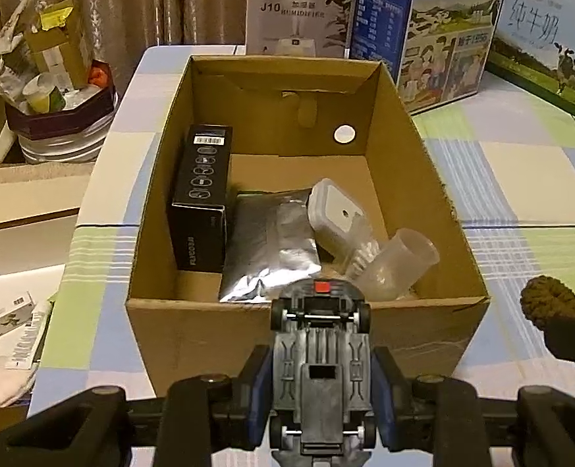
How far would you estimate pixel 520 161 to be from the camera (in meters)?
0.624

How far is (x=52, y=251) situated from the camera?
766mm

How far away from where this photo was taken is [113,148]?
59.1 cm

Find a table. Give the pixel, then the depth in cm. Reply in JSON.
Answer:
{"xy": [568, 190], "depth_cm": 58.4}

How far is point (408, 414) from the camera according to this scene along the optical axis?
97 millimetres

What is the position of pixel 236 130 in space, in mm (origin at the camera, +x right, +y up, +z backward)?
(-61, 121, -568)

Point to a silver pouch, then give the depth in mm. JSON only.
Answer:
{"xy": [269, 243], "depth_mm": 407}

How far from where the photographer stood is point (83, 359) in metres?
0.378

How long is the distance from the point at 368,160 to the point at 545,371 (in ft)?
1.040

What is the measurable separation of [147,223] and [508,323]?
33.1 cm

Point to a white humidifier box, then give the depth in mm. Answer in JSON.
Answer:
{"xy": [298, 6], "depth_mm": 583}

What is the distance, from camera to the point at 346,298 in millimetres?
162

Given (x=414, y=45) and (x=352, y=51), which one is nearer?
(x=414, y=45)

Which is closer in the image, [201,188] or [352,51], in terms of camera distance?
[201,188]

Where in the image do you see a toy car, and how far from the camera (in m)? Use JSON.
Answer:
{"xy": [321, 381], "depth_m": 0.140}

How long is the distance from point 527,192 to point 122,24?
5.042 feet

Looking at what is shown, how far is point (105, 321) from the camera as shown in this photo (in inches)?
16.11

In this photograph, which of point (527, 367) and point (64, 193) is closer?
point (527, 367)

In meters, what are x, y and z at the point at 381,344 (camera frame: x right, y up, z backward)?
(0.057, -0.068, -0.293)

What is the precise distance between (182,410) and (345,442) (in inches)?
2.51

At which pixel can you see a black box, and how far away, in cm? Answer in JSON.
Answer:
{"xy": [201, 197], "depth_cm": 40.6}

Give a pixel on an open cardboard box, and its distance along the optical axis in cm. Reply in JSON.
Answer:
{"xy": [233, 334], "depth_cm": 28.0}

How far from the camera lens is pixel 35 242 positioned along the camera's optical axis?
0.750 meters
